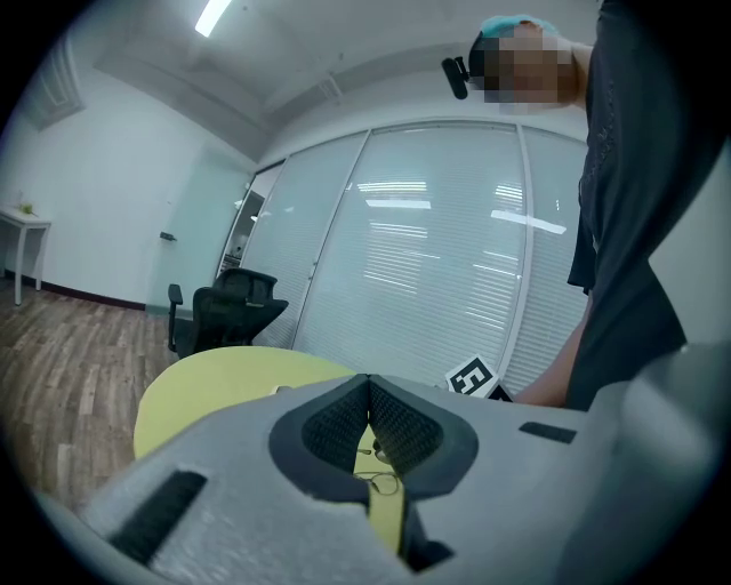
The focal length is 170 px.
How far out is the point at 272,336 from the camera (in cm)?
118.9

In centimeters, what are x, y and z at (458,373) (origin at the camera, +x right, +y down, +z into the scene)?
(13.5, 11.8, 21.8)

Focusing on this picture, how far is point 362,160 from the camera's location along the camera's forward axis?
1103mm

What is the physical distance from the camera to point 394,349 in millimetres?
781

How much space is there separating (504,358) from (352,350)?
2.311 ft

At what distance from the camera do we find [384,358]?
0.794m

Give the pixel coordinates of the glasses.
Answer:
[382, 482]

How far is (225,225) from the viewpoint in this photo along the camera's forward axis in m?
2.023

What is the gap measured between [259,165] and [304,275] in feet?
8.013

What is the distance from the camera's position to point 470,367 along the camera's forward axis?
209 millimetres

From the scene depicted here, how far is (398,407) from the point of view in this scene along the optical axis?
0.072 m

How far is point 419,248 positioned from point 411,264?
0.090 metres

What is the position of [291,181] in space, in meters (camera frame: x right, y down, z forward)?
(-0.732, -1.111, 1.484)

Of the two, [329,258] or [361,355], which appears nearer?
[361,355]

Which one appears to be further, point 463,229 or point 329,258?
point 329,258

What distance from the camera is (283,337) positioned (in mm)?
1122

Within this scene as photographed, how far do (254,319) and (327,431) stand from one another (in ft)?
3.275

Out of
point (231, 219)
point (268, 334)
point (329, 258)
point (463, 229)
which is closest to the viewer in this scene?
point (463, 229)
